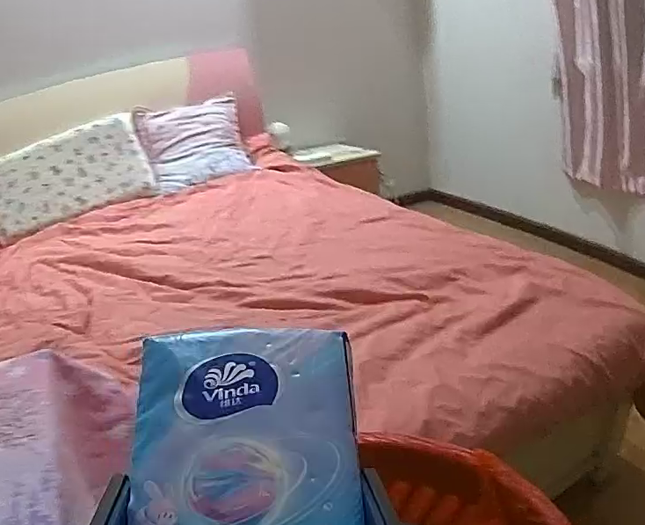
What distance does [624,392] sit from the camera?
92.7 centimetres

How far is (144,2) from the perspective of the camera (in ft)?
7.138

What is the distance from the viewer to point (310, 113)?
276.1 cm

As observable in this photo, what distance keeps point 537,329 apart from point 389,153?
2276 mm

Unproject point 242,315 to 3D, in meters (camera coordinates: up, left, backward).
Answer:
(-0.109, 0.164, -1.115)

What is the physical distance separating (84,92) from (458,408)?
201.8 cm

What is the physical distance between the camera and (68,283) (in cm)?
138.5

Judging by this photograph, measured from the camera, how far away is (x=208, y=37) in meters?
2.377

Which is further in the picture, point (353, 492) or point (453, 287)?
point (453, 287)

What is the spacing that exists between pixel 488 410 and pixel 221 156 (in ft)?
5.808

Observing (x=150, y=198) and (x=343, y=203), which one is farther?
(x=150, y=198)

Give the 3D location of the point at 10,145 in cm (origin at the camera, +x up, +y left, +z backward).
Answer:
(53.1, 125.5, -194.4)

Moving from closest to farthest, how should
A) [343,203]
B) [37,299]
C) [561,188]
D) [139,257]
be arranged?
[37,299] → [139,257] → [343,203] → [561,188]

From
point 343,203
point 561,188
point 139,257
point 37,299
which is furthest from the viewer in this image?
point 561,188

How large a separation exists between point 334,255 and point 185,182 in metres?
1.012

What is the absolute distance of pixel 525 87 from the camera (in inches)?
99.01

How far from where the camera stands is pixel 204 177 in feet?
7.127

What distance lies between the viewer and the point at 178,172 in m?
2.155

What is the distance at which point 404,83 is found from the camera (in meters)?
3.022

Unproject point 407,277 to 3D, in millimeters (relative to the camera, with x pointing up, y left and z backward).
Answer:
(-30, -187, -1188)

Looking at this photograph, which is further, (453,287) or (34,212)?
(34,212)

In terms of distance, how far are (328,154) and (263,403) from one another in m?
2.457
